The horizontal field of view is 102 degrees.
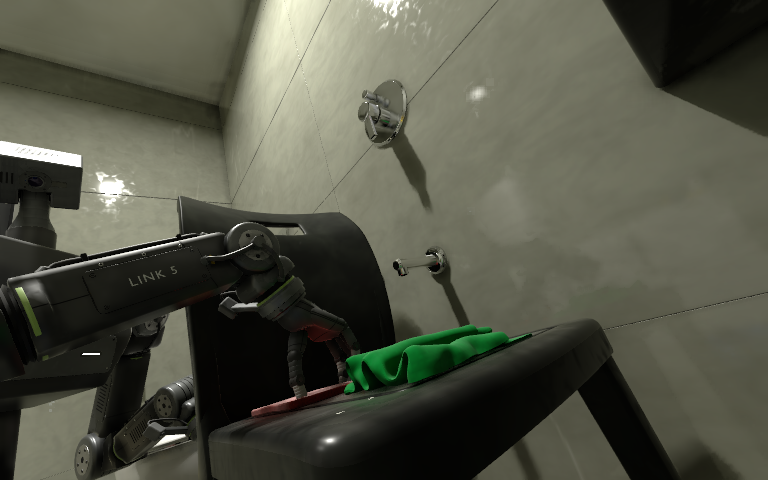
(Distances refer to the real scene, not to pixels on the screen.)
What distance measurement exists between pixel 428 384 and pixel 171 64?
2.457 meters

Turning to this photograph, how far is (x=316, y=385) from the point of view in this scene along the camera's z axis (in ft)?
1.862

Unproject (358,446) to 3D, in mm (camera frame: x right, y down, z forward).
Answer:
(-12, 96, 145)

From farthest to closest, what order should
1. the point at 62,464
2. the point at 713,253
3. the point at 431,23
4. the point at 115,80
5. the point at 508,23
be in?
1. the point at 115,80
2. the point at 62,464
3. the point at 431,23
4. the point at 508,23
5. the point at 713,253

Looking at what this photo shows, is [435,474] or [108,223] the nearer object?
[435,474]

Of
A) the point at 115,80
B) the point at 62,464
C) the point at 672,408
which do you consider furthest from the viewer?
the point at 115,80

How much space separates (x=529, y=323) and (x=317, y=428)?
1.540 feet

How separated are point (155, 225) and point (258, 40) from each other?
3.663ft

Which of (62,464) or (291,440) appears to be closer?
(291,440)

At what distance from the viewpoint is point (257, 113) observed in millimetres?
1621

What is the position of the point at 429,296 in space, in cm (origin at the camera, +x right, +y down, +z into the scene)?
(10.3, 12.8, 71.0)

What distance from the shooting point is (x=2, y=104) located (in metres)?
1.507

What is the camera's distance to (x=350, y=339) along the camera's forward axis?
420mm

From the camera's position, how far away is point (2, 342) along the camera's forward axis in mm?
219

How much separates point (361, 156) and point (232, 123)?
4.841ft

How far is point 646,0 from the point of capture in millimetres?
272

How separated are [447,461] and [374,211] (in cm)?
73.2

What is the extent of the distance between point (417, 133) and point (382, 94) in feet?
0.589

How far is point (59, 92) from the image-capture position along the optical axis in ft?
5.509

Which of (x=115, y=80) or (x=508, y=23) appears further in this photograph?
(x=115, y=80)

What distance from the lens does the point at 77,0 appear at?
1.520m

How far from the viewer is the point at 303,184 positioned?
1205 mm

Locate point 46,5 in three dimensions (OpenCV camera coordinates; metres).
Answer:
(-1.626, -1.130, 1.505)
